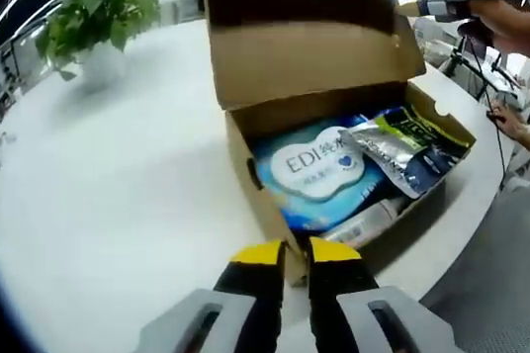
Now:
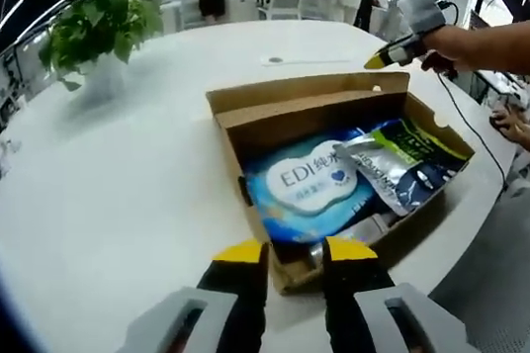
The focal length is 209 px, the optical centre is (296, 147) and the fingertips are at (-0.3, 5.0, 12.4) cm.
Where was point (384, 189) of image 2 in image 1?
[393, 173]
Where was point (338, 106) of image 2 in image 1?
[342, 92]
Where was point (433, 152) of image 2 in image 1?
[436, 139]
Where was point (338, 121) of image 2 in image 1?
[342, 107]
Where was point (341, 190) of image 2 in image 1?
[349, 175]
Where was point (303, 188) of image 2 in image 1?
[310, 174]
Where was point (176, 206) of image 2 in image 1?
[179, 194]
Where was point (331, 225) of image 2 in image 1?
[341, 212]
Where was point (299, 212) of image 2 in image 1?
[307, 198]
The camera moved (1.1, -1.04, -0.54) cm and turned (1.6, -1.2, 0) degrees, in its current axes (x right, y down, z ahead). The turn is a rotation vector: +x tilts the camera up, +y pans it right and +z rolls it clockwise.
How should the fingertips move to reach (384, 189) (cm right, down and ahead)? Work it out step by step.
In image 1: (393, 173)
Lens distortion: small
Corrected for the turn = (393, 173) rotated by (-1.6, 1.2, 0) degrees = (399, 179)
Parallax in x = 399 - 384 = 15 px
Pixels from centre = 399 - 296 = 103 px
Depth = (focal length · move right - pixels from centre · move ahead) / parallax = (209 · 1.1 - 103 · (-0.54)) / 15 = (229.9 - (-55.62)) / 15 = 285.52 / 15 = 19.0 cm
Right of the camera ≈ 8.7 cm
Down from the camera ≈ 4.1 cm
From the fingertips = (right, down, depth) - fingertips = (8.7, 4.1, 19.0) - (-0.3, 5.0, 12.4) = (9.0, -0.9, 6.6) cm
Between the fingers? no
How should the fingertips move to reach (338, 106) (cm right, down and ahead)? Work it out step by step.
In image 1: (342, 92)
Lens distortion: small
Corrected for the turn = (342, 92) rotated by (-1.6, 1.2, 0) degrees = (346, 98)
Parallax in x = 346 - 338 = 8 px, too small to triangulate
Depth ≈ 25.3 cm
Right of the camera ≈ 5.2 cm
Down from the camera ≈ -5.2 cm
From the fingertips = (right, down, depth) - fingertips = (5.2, -5.2, 25.3) - (-0.3, 5.0, 12.4) = (5.5, -10.2, 12.9) cm
Between the fingers? no
